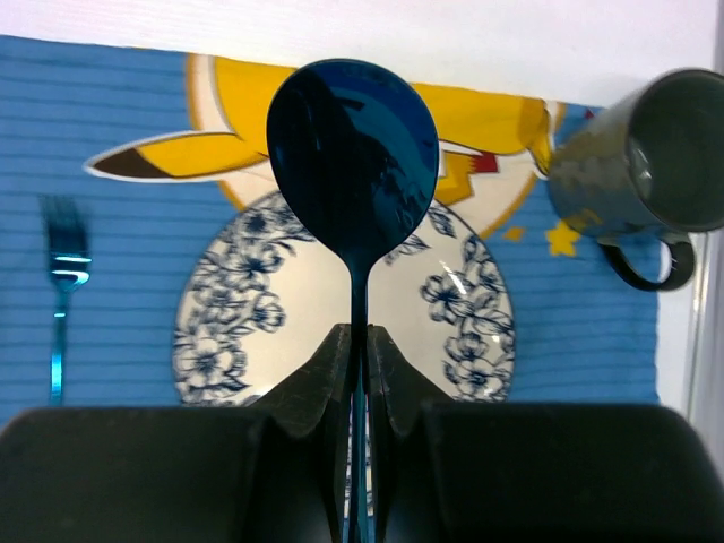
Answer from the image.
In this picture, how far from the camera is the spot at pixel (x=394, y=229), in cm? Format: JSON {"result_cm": 11.9}
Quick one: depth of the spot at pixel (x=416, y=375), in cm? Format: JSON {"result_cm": 9.6}
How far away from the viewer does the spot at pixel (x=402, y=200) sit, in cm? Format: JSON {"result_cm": 11.6}
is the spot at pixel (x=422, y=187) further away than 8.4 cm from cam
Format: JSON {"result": true}
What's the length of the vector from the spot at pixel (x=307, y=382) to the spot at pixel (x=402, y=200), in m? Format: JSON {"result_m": 0.053}
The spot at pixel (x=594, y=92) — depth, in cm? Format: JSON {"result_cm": 32.3}
